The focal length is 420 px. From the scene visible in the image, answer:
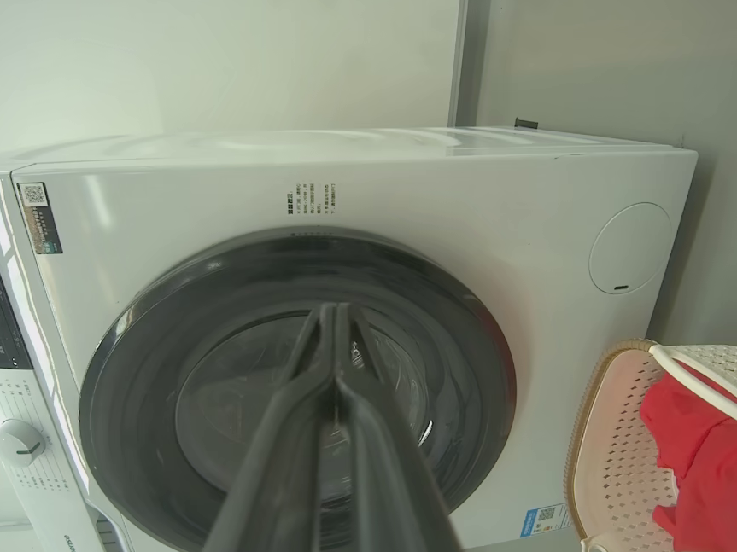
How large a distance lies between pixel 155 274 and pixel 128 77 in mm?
684

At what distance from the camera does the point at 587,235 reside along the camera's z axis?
479mm

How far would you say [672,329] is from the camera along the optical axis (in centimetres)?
54.0

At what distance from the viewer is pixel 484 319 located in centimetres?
46.7

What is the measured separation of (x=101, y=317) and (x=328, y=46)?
0.757 metres

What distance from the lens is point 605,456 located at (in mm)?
500

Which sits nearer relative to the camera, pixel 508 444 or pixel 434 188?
pixel 434 188

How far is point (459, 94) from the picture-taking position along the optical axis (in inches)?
40.51

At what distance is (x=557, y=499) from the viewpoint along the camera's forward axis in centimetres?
63.3

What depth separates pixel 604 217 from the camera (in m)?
0.476

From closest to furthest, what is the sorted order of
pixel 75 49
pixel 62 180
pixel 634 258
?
pixel 62 180, pixel 634 258, pixel 75 49

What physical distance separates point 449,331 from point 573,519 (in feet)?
1.015

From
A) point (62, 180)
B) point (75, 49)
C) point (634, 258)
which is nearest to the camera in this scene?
point (62, 180)

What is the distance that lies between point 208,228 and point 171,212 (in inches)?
1.40

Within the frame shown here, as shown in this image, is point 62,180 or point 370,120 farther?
point 370,120

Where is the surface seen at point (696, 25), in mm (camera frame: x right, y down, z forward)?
(383, -294, 505)

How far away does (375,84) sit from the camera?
96.9 centimetres

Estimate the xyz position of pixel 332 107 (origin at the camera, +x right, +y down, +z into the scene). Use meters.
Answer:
(-0.081, -0.380, 0.971)

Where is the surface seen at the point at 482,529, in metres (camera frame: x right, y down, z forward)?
(0.178, 0.396, 0.631)

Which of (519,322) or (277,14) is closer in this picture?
(519,322)

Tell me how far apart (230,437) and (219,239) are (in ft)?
0.860

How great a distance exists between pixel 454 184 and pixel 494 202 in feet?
0.159

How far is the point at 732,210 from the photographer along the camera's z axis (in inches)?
18.36
